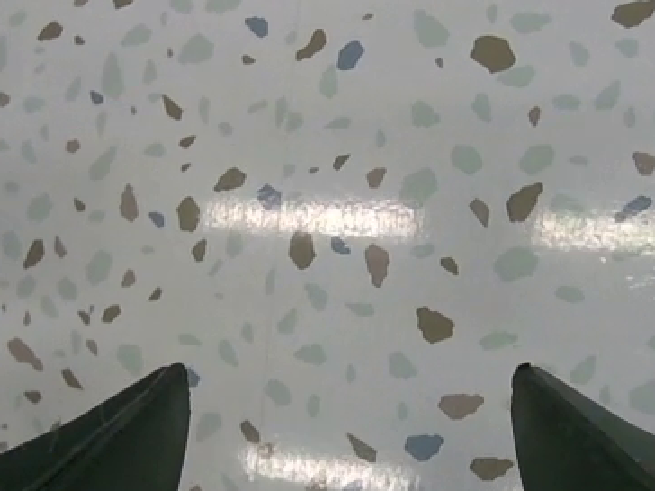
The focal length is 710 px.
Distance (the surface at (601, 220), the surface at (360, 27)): 150 millimeters.
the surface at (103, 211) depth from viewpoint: 411 millimeters.
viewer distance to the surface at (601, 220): 302 millimeters.
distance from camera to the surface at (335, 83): 359 millimeters.
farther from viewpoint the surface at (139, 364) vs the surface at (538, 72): The surface at (139, 364).
